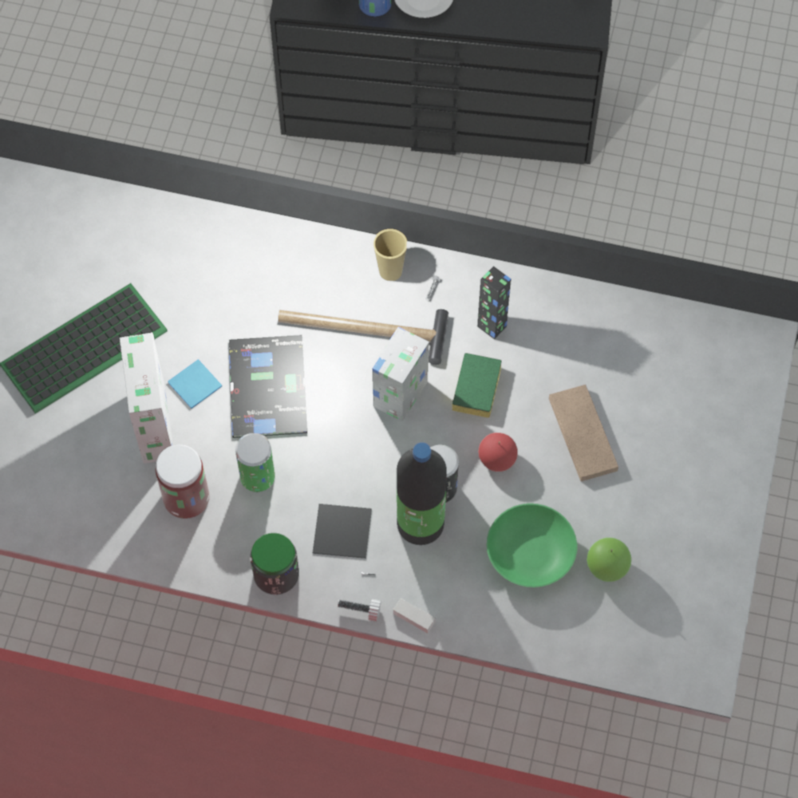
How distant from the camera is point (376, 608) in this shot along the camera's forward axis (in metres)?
3.386

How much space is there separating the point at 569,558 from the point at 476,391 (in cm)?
37.6

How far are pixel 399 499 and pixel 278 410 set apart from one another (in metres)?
0.367

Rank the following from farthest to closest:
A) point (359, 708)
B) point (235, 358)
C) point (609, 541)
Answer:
point (359, 708)
point (235, 358)
point (609, 541)

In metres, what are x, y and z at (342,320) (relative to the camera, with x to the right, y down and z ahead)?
(-0.108, -0.152, 3.668)

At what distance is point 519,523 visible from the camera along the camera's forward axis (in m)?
3.487

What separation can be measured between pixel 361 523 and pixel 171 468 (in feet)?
1.208

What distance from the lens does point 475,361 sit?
3621 millimetres

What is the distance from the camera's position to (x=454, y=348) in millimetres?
3669

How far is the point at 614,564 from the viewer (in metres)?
3.391

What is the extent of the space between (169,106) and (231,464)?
174.7 cm

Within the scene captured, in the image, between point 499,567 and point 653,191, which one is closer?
point 499,567

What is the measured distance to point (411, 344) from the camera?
349.5cm

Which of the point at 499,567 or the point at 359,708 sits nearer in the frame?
the point at 499,567

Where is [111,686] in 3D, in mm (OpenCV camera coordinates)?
(-471, 471, 3113)

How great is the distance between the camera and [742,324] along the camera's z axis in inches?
145.34

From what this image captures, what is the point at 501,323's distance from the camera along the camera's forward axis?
11.972 ft
